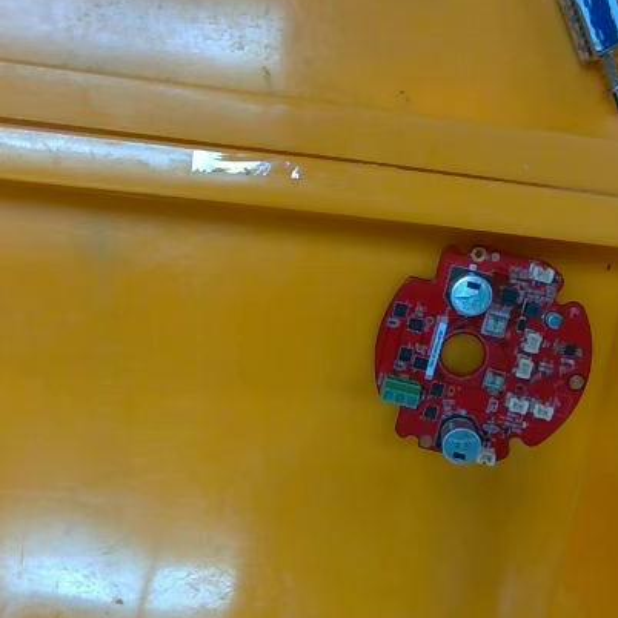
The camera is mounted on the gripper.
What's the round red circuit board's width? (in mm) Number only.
91
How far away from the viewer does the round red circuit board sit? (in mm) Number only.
261
